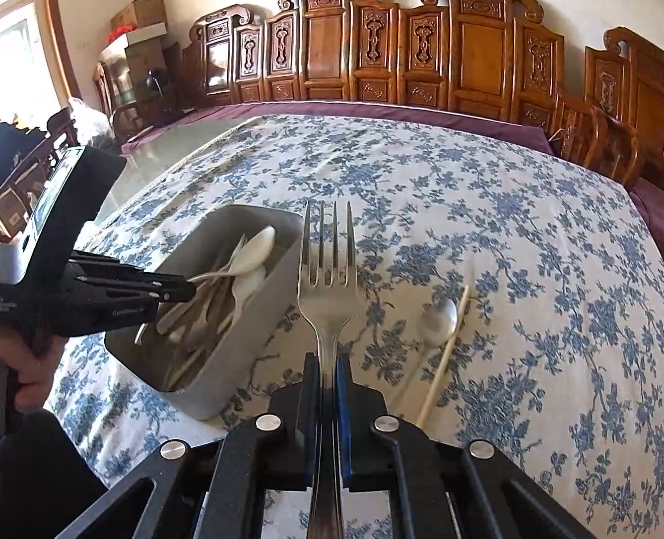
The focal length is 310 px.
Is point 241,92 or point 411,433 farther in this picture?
point 241,92

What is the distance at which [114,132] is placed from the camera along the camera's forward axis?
134.4cm

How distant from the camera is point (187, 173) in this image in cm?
55.7

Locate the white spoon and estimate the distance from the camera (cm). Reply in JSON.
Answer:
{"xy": [255, 249], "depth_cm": 30.8}

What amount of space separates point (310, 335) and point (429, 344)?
0.10m

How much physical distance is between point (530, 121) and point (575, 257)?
3.285 ft

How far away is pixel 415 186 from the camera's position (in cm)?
42.8

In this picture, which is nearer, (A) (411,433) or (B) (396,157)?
(A) (411,433)

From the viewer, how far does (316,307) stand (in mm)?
138

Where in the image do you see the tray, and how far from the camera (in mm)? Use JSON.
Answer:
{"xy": [208, 381], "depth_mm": 191}

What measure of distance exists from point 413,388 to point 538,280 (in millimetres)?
193

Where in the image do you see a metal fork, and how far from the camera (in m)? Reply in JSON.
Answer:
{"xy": [328, 271], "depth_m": 0.152}

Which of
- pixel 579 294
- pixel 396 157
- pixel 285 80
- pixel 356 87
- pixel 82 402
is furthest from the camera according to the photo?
pixel 285 80

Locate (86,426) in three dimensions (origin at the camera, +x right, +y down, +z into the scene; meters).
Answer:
(-0.244, 0.150, 0.198)

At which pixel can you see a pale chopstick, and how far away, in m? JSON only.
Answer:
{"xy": [446, 356], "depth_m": 0.231}

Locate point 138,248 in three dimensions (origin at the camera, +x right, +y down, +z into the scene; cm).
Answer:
(-29.0, -3.6, 39.3)

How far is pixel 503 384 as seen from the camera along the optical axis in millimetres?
209

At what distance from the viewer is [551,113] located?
874 mm

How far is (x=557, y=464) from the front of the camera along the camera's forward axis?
0.490 feet

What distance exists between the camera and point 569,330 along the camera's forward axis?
232 mm

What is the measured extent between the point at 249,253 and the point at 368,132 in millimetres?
439

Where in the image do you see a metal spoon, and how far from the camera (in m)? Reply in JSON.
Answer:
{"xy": [440, 323], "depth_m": 0.259}
